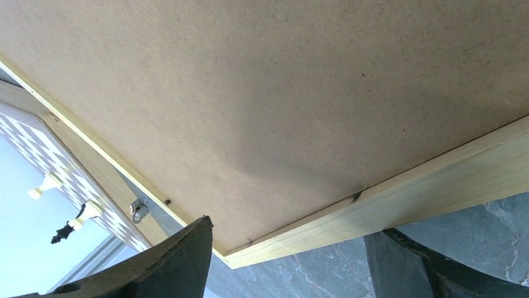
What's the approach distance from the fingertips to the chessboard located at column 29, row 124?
16.1 cm.

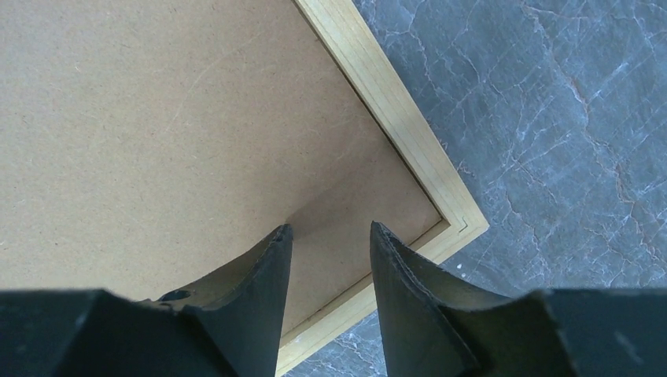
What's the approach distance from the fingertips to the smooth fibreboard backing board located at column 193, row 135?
1.8 cm.

